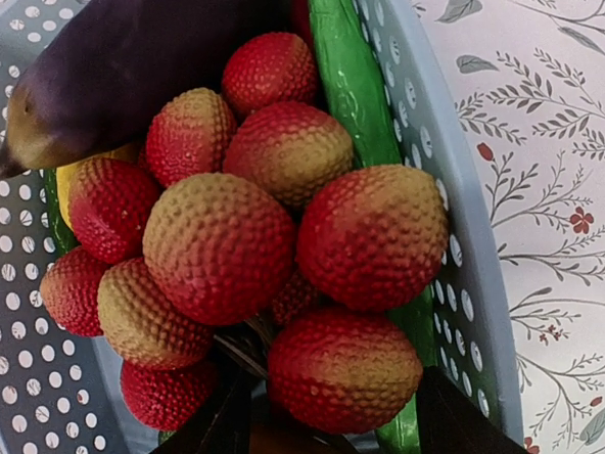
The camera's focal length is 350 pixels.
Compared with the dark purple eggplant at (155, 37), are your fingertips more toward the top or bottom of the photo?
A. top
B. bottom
B. bottom

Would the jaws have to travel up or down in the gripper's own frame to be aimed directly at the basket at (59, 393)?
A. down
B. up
A. down

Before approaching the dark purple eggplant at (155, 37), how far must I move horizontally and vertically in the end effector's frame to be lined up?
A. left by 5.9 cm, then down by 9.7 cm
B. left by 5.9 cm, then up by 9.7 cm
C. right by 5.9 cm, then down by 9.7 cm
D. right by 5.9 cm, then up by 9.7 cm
B. left by 5.9 cm, then up by 9.7 cm

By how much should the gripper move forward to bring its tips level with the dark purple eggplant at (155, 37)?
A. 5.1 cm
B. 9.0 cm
A. 5.1 cm

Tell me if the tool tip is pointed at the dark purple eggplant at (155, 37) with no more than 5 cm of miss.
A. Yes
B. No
B. No

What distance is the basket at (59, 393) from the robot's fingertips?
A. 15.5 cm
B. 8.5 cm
A. 15.5 cm

